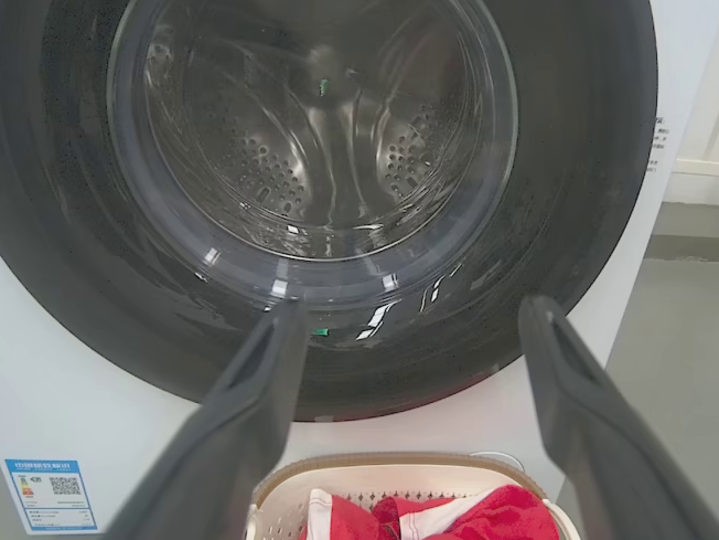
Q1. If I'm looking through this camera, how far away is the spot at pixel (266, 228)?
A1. In camera coordinates, the spot at pixel (266, 228) has a depth of 50.6 cm.

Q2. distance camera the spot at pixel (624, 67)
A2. The depth of the spot at pixel (624, 67) is 35.8 cm.

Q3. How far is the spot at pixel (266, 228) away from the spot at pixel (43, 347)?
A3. A straight line from the spot at pixel (266, 228) to the spot at pixel (43, 347) would be 22.4 cm long.

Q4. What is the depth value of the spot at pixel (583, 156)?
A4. From the look of it, the spot at pixel (583, 156) is 39.5 cm from the camera.

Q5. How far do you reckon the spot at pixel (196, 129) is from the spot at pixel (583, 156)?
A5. A straight line from the spot at pixel (196, 129) to the spot at pixel (583, 156) would be 32.0 cm long.

